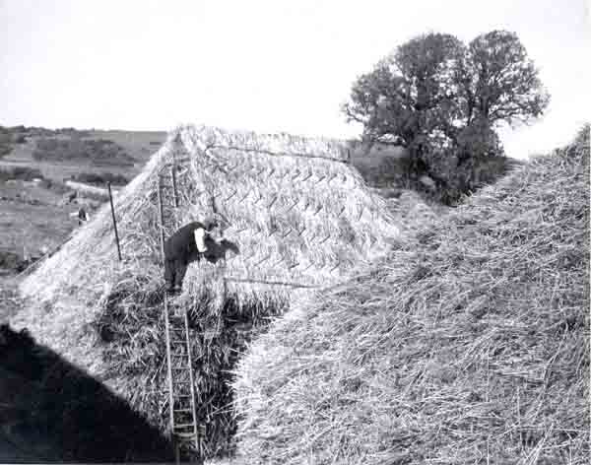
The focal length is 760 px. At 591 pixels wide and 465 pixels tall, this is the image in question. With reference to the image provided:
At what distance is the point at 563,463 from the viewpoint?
570 cm

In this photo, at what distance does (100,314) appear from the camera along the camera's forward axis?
10.9 meters

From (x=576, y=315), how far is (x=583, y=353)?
1.21 ft

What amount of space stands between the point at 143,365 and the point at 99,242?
8.06 ft

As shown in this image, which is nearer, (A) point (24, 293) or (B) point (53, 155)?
(A) point (24, 293)

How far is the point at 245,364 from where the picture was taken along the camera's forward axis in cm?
948

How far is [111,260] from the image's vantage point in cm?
1168

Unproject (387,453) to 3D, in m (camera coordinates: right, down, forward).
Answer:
(0.79, 1.89, 6.52)

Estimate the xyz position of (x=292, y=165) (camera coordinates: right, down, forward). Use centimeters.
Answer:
(-7, -134, 1514)

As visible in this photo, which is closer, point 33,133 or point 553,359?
point 553,359

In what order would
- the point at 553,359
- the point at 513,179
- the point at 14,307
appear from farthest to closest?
the point at 14,307
the point at 513,179
the point at 553,359

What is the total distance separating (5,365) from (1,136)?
3672 cm

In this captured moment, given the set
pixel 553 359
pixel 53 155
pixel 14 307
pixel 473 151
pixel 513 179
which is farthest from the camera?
pixel 53 155

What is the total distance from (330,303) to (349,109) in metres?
32.2

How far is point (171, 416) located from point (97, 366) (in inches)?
52.4

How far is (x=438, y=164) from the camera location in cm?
3684

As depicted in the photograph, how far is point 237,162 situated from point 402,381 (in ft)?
27.1

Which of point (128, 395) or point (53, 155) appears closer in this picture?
point (128, 395)

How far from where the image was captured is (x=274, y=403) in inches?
321

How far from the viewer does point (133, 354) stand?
11148 millimetres

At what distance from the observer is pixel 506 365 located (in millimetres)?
6488

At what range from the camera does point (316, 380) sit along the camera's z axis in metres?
7.80

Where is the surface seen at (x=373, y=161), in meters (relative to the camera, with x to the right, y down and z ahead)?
(4.05, -3.69, 39.50)
